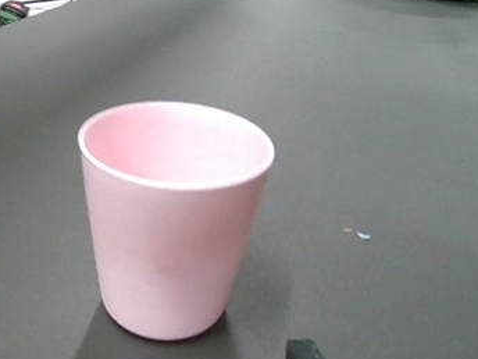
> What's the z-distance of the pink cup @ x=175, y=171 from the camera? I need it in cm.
It's 25.0 cm away.
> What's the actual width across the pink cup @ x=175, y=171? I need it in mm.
About 65 mm.
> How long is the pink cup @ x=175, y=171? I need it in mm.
101 mm, roughly.
